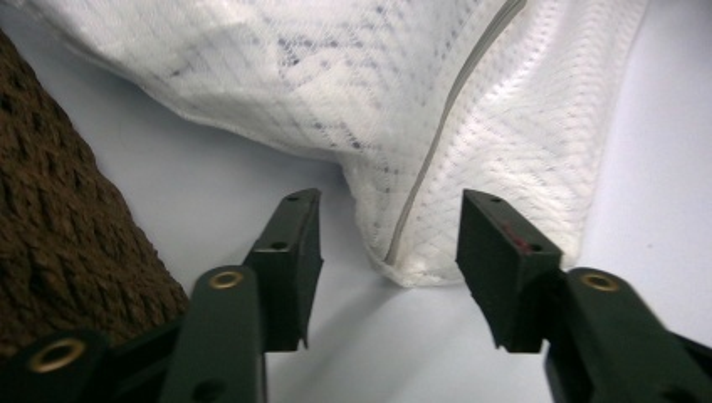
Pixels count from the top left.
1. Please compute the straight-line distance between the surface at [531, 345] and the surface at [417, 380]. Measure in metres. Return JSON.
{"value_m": 0.072}
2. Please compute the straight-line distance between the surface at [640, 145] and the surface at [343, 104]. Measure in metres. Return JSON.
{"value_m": 0.163}
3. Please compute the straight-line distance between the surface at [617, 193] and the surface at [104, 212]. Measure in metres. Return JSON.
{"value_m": 0.215}
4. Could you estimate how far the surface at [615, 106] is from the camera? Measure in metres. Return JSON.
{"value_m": 0.189}
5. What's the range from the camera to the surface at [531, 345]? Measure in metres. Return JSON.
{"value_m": 0.075}
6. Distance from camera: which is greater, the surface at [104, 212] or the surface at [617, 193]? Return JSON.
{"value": "surface at [617, 193]"}
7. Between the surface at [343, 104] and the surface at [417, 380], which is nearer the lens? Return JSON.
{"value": "surface at [343, 104]"}
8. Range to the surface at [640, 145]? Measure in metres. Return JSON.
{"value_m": 0.182}
